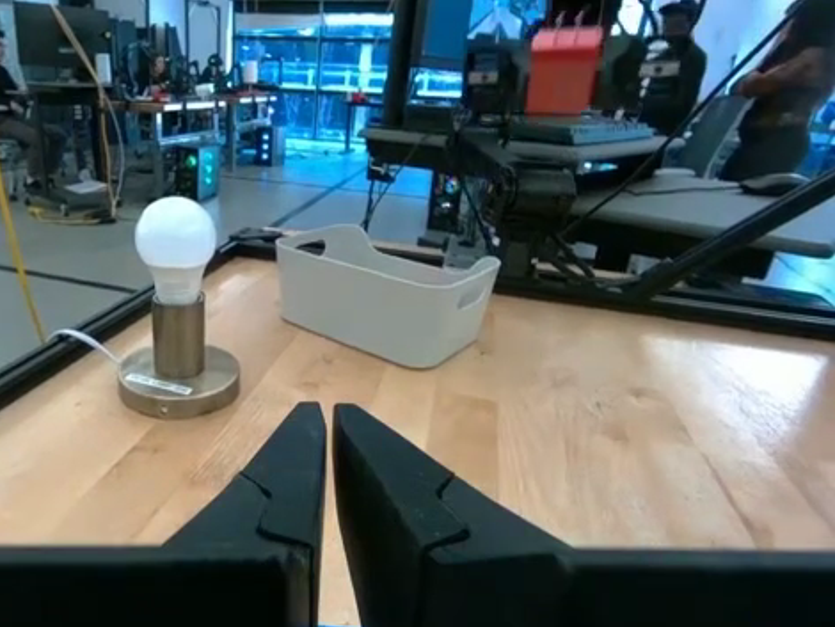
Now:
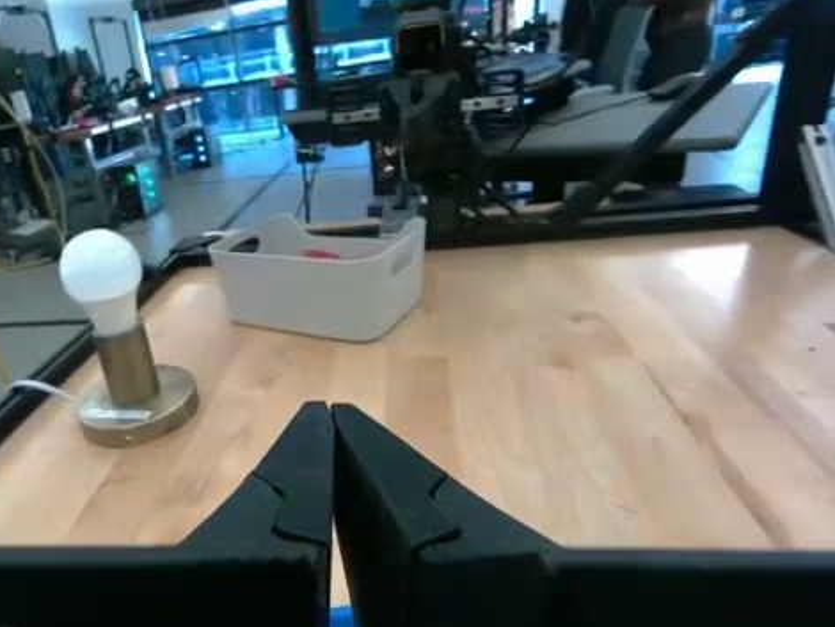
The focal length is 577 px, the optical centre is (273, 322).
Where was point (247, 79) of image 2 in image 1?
[324, 89]
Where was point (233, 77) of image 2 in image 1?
[311, 84]
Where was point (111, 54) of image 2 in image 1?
[198, 36]
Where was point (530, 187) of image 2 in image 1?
[594, 251]
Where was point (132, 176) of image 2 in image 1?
[193, 159]
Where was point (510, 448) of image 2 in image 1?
[555, 509]
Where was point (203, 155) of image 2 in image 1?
[265, 153]
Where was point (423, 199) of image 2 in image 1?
[495, 241]
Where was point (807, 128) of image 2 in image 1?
out of view
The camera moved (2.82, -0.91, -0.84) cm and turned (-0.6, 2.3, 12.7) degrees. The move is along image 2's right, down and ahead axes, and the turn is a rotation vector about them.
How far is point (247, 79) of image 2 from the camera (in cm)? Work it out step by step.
Match in image 1: (324, 89)
Lens distortion: small
Corrected for the turn = (324, 89) rotated by (0.6, -2.3, -12.7) degrees = (248, 79)
Disparity in x = 248 - 247 = 1 px, too small to triangulate
Depth ≈ 480.4 cm
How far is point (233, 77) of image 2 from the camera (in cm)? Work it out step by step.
Match in image 1: (311, 84)
Lens distortion: small
Corrected for the turn = (311, 84) rotated by (0.6, -2.3, -12.7) degrees = (234, 77)
Disparity in x = 234 - 233 = 1 px, too small to triangulate
Depth ≈ 480.5 cm
